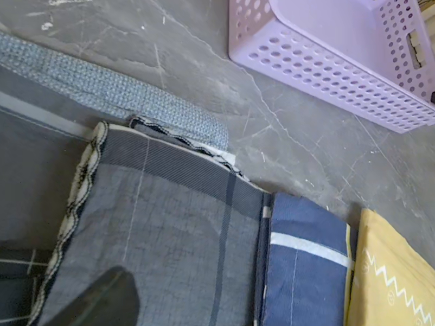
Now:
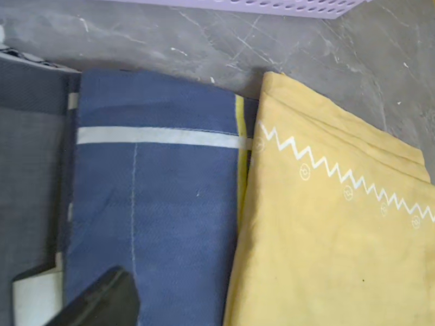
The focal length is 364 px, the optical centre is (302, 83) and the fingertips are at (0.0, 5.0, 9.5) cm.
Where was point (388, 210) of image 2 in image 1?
out of view
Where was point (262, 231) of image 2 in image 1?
out of view
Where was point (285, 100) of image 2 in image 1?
[378, 234]
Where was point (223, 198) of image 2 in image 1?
[337, 306]
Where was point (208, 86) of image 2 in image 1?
[333, 214]
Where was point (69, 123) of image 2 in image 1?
[263, 227]
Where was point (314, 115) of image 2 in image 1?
[397, 251]
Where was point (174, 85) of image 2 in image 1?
[316, 211]
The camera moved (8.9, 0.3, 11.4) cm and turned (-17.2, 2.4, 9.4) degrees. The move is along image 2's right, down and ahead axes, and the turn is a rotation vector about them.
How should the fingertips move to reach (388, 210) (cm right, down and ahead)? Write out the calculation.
Same point in image 1: out of view, so can't triangulate
Depth by eye ≈ 33.8 cm
Right of the camera ≈ 7.9 cm
Down from the camera ≈ 11.1 cm
Offset = (right, down, depth) − fingertips = (7.9, 11.1, 33.8) − (0.0, 5.0, 9.5) = (7.9, 6.1, 24.3) cm
Would the fingertips close on that exact spot? no
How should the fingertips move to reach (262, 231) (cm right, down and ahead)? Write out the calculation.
Same point in image 1: out of view, so can't triangulate
Depth by eye ≈ 22.8 cm
Right of the camera ≈ -2.5 cm
Down from the camera ≈ 8.7 cm
Offset = (right, down, depth) − fingertips = (-2.5, 8.7, 22.8) − (0.0, 5.0, 9.5) = (-2.5, 3.7, 13.3) cm
Would the fingertips close on that exact spot? no
